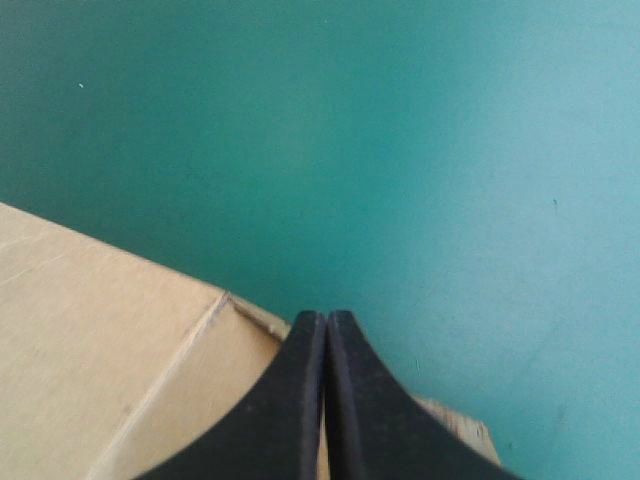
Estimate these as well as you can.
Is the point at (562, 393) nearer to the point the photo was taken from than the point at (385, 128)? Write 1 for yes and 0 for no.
1
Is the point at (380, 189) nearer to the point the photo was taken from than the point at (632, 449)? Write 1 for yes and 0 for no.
0
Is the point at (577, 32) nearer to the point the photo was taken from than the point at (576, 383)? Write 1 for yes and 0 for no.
0
